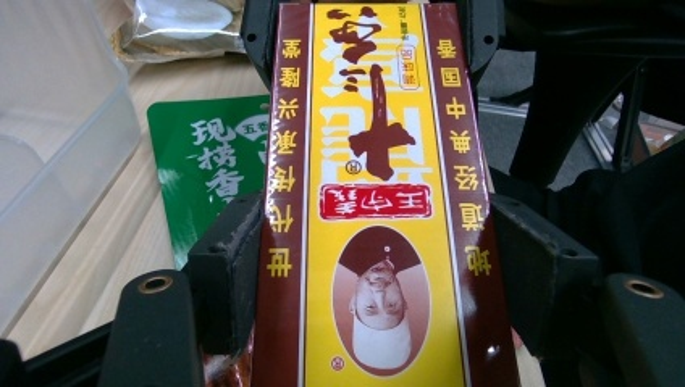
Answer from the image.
(1) So which is further, the point at <86, 231> or the point at <480, 266>?
Options: the point at <480, 266> | the point at <86, 231>
Solution: the point at <86, 231>
(2) Roughly how far is the point at <220, 262> from the point at <480, 266> in the actual scene?
Options: 28 millimeters | 14 millimeters | 53 millimeters | 104 millimeters
Solution: 53 millimeters
(3) How far is the box at <372, 200> from where the picture was taken?
Options: 143 millimeters | 252 millimeters | 445 millimeters | 81 millimeters
Solution: 81 millimeters
(4) Is the point at <516, 94> nearer the camera than the point at <340, 165> is?
Options: Yes | No
Solution: No
(5) From where the camera is, is the point at <228, 71> the more distant one compared to the point at <220, 262>?
Options: Yes | No
Solution: Yes
(6) Distance of the point at <443, 126> from camera < 50 millimeters?
Options: No | Yes
Solution: No
